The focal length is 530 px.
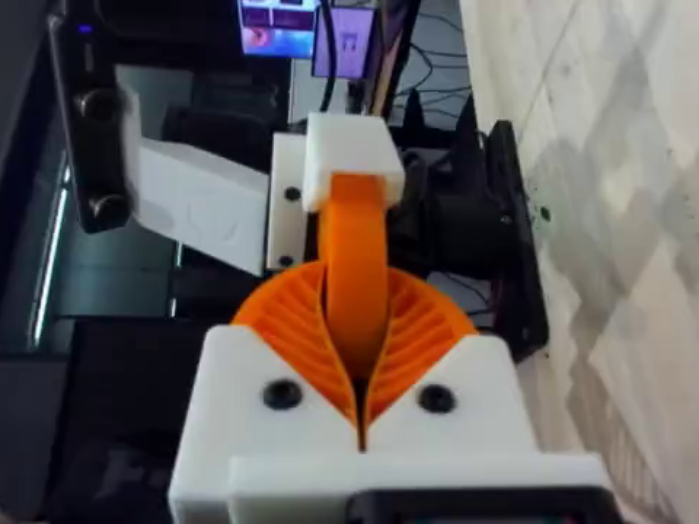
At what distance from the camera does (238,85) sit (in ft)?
11.142

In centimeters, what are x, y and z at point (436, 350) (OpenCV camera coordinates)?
(2.6, 2.7, 16.1)

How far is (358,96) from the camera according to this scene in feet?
6.863

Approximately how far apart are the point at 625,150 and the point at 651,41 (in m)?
0.058

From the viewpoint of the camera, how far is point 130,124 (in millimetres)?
273

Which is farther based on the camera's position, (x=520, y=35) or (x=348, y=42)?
(x=348, y=42)

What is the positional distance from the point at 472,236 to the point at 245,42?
2.020 meters

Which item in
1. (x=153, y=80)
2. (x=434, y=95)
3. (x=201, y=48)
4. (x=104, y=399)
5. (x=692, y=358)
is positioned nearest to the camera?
(x=692, y=358)

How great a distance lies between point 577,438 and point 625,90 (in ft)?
0.705

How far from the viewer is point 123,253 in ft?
11.528

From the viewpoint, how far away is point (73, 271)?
3442 millimetres

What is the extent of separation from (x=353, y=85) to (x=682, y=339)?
2041 mm

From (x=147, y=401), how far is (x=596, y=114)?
191.1 cm

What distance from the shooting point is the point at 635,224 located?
0.292 m

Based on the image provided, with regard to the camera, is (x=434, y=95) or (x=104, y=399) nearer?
(x=104, y=399)

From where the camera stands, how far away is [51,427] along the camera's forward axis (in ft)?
7.399

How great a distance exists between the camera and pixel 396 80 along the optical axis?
5.320 ft

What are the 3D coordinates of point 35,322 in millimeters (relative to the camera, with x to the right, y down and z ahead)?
(-1731, 333, 2947)

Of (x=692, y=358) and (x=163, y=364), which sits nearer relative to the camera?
(x=692, y=358)

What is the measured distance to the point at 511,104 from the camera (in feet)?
1.520

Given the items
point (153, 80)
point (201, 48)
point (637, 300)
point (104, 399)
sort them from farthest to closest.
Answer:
point (153, 80)
point (201, 48)
point (104, 399)
point (637, 300)

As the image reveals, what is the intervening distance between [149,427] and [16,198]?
4.912 feet

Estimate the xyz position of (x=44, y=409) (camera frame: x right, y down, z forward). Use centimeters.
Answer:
(-129.2, 62.7, 226.9)
